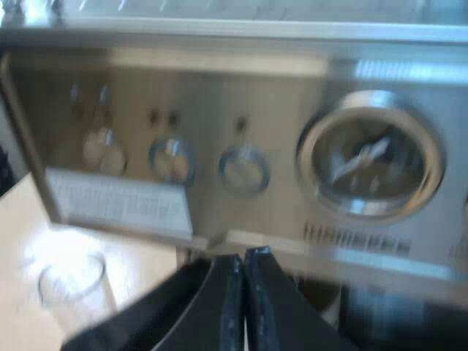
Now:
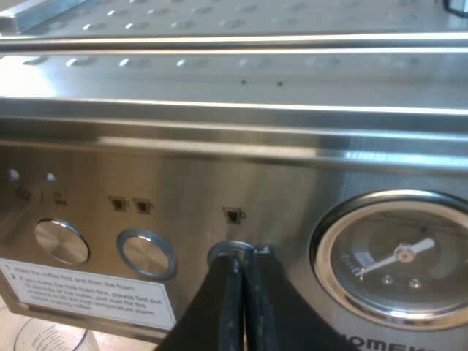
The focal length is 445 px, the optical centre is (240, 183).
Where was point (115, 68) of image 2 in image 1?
[158, 9]
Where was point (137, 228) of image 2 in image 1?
[167, 138]
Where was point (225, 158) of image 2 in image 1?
[237, 76]
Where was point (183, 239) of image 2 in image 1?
[201, 147]
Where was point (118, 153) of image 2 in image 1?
[156, 74]
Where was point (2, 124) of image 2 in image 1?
[69, 51]
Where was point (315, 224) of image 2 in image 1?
[301, 130]
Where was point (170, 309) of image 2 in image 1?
[186, 212]
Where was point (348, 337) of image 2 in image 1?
[324, 229]
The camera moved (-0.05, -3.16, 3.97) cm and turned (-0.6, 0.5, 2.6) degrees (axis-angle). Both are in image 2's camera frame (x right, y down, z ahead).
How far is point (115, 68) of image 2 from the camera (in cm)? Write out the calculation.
Same point in image 1: (158, 9)
Lens distortion: small
Without the rotation = (158, 9) rotated by (0.6, -0.5, -2.6) degrees = (146, 7)
Shift in y = 7 − 68 = -61 px
Pixels from centre = 7 − 183 = -176 px
Depth = (focal length × move down − pixels from centre × move ahead) / shift = (445 × (-3.16) − (-176) × 3.97) / (-61) = (-1406.2 − (-698.72)) / (-61) = -707.48 / (-61) = 11.6 cm
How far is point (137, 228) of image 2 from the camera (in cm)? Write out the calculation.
Same point in image 1: (167, 138)
Lens distortion: small
Without the rotation = (167, 138) rotated by (0.6, -0.5, -2.6) degrees = (161, 137)
Shift in y = 137 − 228 = -91 px
Pixels from centre = 137 − 183 = -46 px
Depth = (focal length × move down − pixels from centre × move ahead) / shift = (445 × (-3.16) − (-46) × 3.97) / (-91) = (-1406.2 − (-182.62)) / (-91) = -1223.58 / (-91) = 13.4 cm
